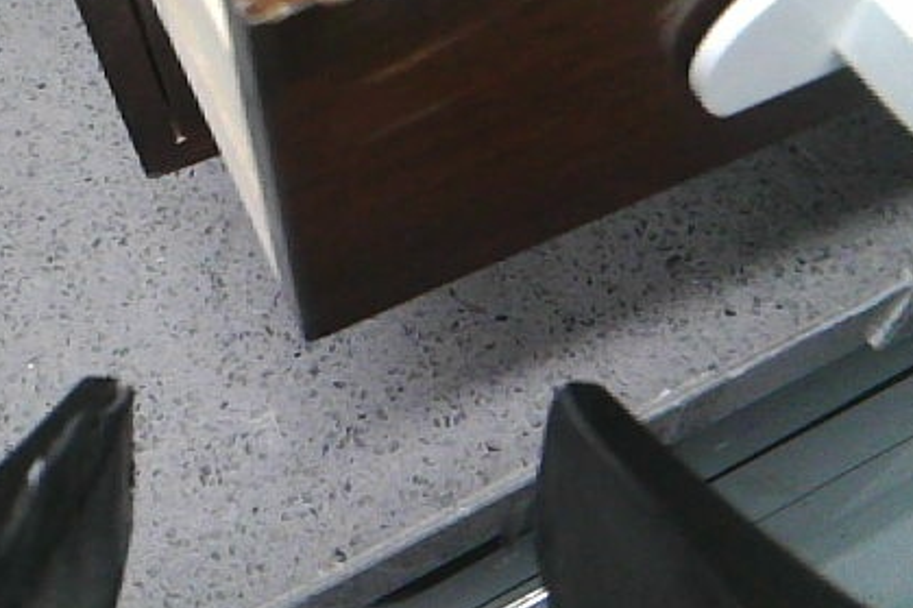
Q1. gripper has to go right for the white handle at (x=859, y=22)?
A1. yes

Q2. would 2 centimetres of forward travel leave the gripper short of the white handle at (x=859, y=22)
A2. yes

Q3. In the gripper's own coordinates, how far up or down is the white handle at (x=859, y=22) from its approach axis?
A3. 3.9 centimetres up

